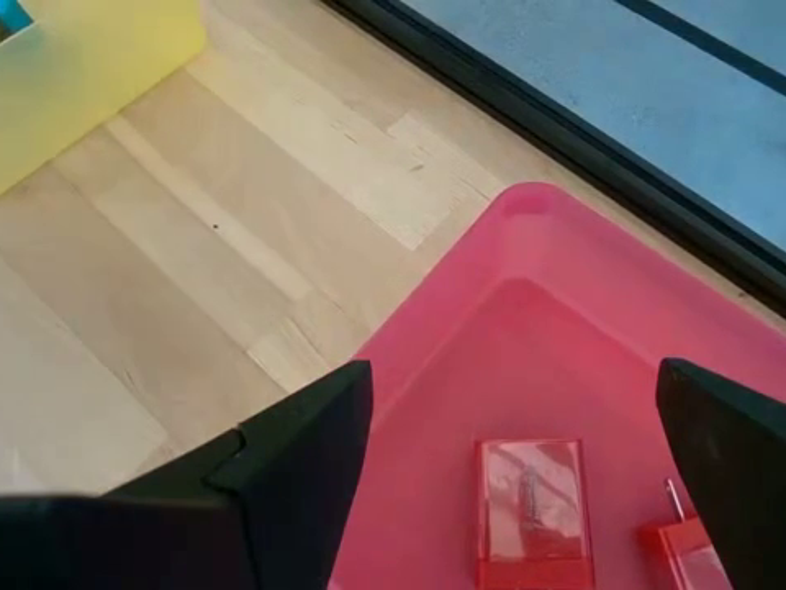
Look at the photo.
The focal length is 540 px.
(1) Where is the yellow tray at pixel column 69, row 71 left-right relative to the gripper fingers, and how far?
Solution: Left: 21.9 cm
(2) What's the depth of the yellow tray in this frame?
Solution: 27.2 cm
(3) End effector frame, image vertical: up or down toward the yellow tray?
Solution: Up
